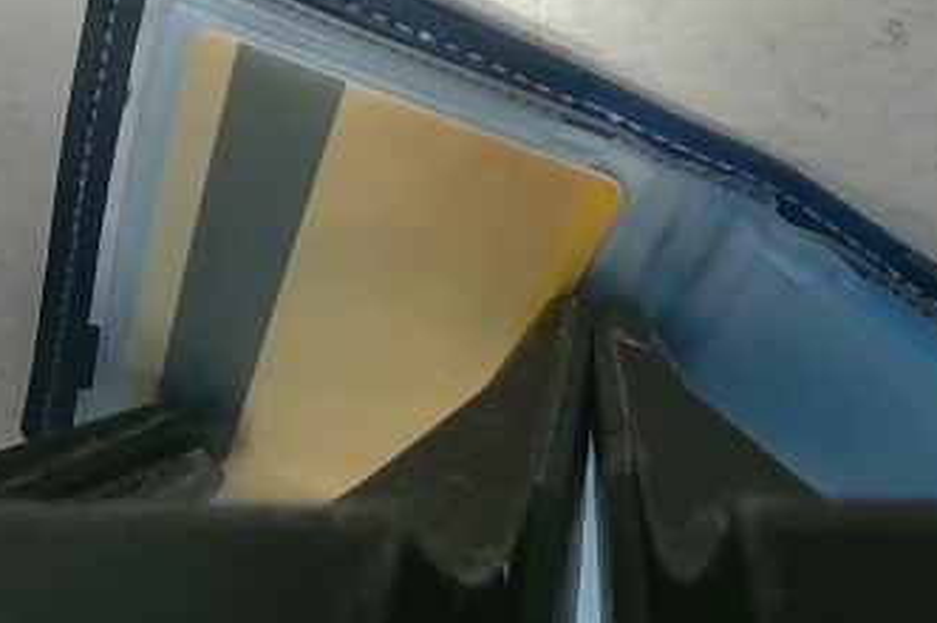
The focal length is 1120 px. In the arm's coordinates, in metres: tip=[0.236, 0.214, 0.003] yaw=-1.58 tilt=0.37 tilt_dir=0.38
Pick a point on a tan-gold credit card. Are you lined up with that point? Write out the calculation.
Tan-gold credit card: pixel (355, 250)
Where the gripper would land: (592, 303)
Offset right in the picture ≈ -0.032 m
Offset up in the picture ≈ 0.008 m
Picture right, in the arm's axes = (cos(yaw), sin(yaw)) = (cos(-1.58), sin(-1.58)) = (-0.009, -1.000)
Picture up, in the arm's axes = (-sin(yaw), cos(yaw)) = (1.000, -0.009)
Move = offset right × picture right + offset up × picture up = -0.032 × (-0.009, -1.000) + 0.008 × (1.000, -0.009) = (0.008, 0.032) m
New position = tip + move = (0.236, 0.214) + (0.008, 0.032) = (0.244, 0.246) m
Length of the move = √(0.008² + 0.032²) = 0.033 m
Lined up (within 0.02 m)? 0.033 ≥ 0.02, so no
